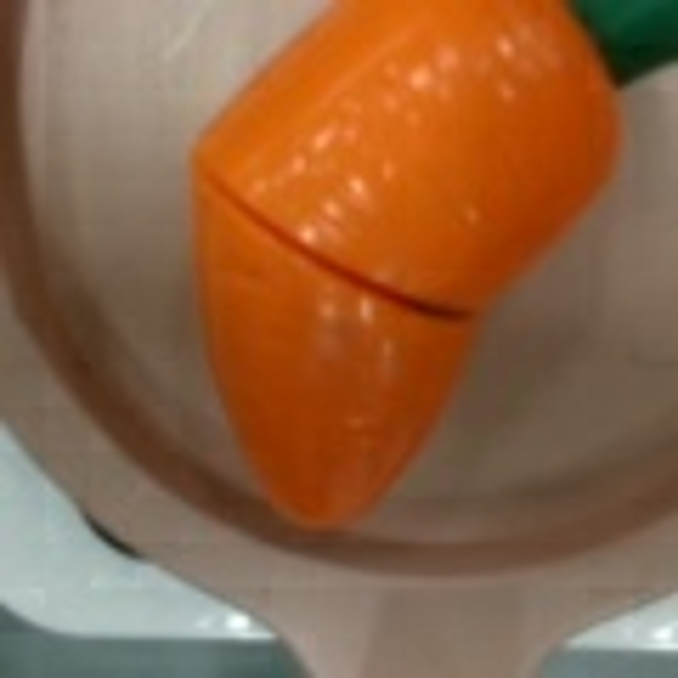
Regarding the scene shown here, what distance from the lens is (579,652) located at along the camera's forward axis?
143 millimetres

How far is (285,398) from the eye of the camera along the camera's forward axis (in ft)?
0.30

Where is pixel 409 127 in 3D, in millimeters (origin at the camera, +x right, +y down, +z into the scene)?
(4, -22, 78)

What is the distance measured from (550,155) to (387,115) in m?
0.02

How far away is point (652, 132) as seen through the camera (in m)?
0.11

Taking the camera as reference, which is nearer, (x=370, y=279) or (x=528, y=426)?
(x=370, y=279)

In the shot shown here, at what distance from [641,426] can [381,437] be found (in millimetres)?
45

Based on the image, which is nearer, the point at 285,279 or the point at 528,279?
the point at 285,279

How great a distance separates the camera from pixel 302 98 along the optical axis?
81 millimetres

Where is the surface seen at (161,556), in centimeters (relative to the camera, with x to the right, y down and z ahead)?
(-2.9, 2.7, 12.0)

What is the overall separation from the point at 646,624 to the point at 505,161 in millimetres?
93

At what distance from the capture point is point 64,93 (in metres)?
0.11

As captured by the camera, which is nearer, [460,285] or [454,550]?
[460,285]

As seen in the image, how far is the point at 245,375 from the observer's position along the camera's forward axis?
0.09 metres

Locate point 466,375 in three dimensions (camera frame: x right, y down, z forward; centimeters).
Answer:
(1.4, 0.1, 12.0)

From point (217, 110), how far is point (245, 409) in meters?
0.04

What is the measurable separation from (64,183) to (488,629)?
84mm

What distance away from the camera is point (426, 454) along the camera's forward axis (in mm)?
124

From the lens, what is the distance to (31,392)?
115mm

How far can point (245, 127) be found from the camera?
0.08 metres

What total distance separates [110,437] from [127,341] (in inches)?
0.55
